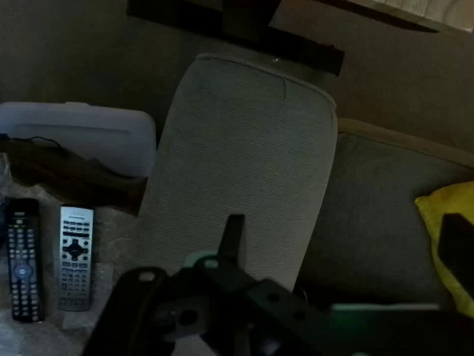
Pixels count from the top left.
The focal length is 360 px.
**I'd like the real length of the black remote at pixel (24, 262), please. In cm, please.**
20.9cm

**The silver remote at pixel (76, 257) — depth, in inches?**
23.8in

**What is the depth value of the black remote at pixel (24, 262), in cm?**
59.1cm

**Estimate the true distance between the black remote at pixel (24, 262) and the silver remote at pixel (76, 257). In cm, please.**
7.8cm

